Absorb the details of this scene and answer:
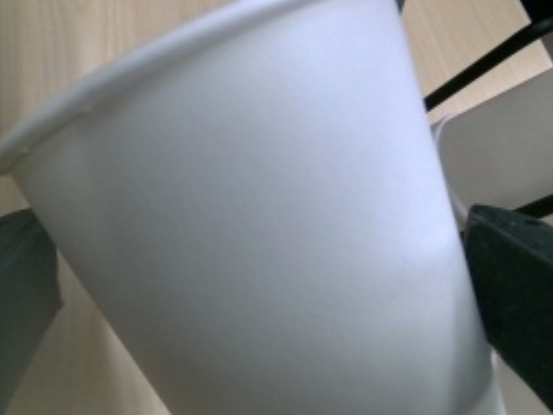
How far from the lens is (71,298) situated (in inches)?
6.62

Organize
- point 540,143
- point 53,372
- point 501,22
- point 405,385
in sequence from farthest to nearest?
point 501,22
point 540,143
point 53,372
point 405,385

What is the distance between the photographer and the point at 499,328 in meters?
0.082

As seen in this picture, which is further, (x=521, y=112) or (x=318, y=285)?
(x=521, y=112)

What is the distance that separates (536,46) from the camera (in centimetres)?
56.2

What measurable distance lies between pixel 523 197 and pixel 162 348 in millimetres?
172

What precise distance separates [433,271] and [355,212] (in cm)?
1.6

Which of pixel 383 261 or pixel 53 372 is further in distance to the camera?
pixel 53 372

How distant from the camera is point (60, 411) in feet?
0.497

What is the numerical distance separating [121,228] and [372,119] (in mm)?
40

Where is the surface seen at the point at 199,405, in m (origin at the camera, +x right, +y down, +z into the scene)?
(-0.014, 0.035, 0.084)

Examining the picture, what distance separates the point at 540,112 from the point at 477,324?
0.146 meters

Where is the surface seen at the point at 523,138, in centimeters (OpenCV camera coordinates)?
(9.5, -2.7, 19.8)

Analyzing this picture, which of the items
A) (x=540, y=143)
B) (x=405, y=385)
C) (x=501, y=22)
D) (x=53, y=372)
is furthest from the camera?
(x=501, y=22)

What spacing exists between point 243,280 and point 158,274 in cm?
1.3

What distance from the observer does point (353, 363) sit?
0.076 meters

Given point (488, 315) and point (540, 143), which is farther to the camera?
point (540, 143)

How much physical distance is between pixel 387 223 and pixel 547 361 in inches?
1.13

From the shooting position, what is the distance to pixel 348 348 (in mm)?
75

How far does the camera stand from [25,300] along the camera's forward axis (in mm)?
77

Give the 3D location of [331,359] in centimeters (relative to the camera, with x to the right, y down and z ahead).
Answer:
(0.8, 2.3, 7.5)

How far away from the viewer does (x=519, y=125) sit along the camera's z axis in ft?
0.658

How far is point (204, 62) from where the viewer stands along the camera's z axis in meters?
0.059
